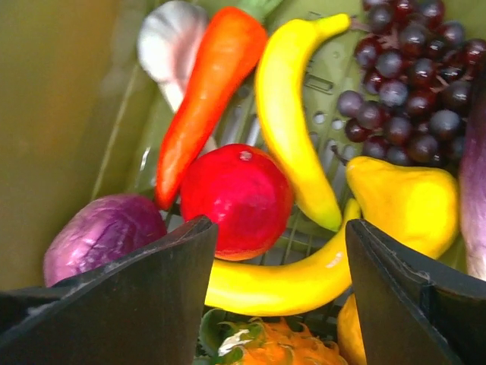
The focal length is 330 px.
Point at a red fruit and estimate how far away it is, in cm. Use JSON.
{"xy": [235, 186], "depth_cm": 18.7}
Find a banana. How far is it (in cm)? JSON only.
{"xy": [300, 36], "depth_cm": 23.2}
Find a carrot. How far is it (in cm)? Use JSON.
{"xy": [235, 37], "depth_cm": 21.3}
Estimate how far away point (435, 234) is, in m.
0.204
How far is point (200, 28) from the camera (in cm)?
22.1
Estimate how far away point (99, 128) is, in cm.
19.4
